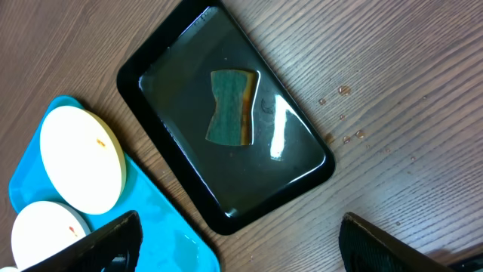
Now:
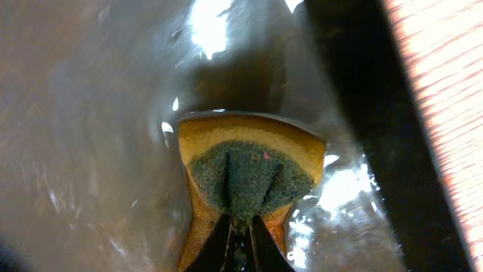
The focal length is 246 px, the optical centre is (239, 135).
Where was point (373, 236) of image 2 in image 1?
[302, 129]
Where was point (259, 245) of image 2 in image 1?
on the gripper
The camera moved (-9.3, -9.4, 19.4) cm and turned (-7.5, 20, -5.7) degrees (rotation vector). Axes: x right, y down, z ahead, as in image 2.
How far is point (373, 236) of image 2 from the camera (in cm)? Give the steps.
In image 1: (302, 129)
Lens distortion: small
Without the rotation = (302, 129) rotated by (7.5, -20, 5.7) degrees = (217, 99)
Disparity in x = 217 - 373 = -156 px
Pixels from centre = 217 - 239 = -22 px
Depth = (focal length * move right - pixels from centre * move ahead) / disparity = (246 * (-9.3) - (-22) * 19.4) / (-156) = (-2287.8 - (-426.8)) / (-156) = -1861 / (-156) = 11.9 cm
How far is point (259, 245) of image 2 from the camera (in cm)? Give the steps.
In image 1: it moves with the camera, so can't triangulate
Depth ~ 6.6 cm
